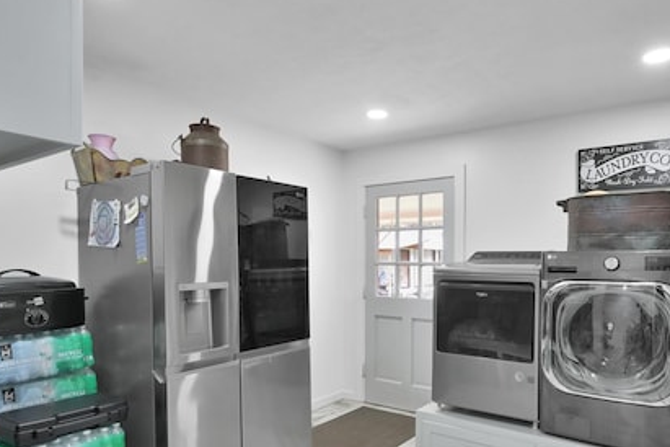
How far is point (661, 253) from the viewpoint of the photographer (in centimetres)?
205

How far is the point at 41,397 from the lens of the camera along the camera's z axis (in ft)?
6.84

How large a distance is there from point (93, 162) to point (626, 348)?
2.87 meters

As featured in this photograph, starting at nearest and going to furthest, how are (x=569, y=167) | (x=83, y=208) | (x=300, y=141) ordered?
1. (x=83, y=208)
2. (x=569, y=167)
3. (x=300, y=141)

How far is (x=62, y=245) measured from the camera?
260 cm

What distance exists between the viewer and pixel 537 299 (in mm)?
2449

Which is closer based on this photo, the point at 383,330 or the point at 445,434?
the point at 445,434

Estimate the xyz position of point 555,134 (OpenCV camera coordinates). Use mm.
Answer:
(1629, -650, 3300)

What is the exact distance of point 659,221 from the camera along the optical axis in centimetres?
220

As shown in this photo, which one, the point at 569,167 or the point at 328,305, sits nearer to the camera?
the point at 569,167

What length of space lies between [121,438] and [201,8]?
186 cm

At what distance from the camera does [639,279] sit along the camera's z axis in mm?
2092

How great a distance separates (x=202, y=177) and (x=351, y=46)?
0.97m

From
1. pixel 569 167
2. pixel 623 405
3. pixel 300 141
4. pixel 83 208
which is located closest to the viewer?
pixel 623 405

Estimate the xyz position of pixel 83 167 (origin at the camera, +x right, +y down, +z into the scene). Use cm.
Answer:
(-124, -26, 256)

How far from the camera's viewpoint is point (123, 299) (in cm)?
235

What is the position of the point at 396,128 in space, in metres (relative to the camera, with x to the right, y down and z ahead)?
(0.51, -0.74, 3.72)

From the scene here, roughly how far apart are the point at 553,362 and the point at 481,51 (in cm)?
169

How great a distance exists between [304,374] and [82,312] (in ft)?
3.90

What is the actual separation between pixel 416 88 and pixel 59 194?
80.7 inches

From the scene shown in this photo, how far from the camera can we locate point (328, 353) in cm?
417

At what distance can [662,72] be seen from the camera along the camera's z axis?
97.1 inches
